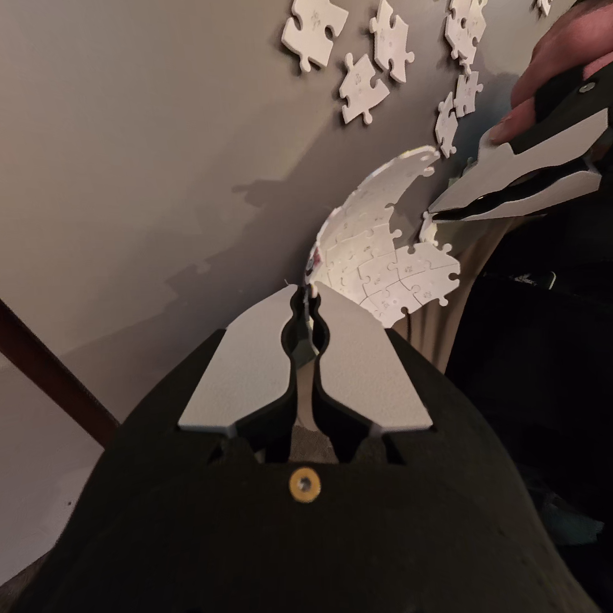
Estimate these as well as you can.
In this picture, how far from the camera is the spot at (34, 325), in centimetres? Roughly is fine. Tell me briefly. The spot at (34, 325) is at a depth of 10 cm.
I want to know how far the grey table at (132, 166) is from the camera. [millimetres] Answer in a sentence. The camera sees the grey table at (132, 166) at a depth of 100 mm.
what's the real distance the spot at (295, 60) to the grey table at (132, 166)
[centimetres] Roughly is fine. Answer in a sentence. Measured in 3D, the distance from the spot at (295, 60) to the grey table at (132, 166) is 9 cm.
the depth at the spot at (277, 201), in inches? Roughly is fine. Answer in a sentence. Looking through the camera, the spot at (277, 201) is about 5 in away.
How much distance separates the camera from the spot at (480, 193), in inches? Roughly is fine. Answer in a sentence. The spot at (480, 193) lies at roughly 7 in from the camera.
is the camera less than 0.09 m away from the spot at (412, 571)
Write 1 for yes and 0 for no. 1
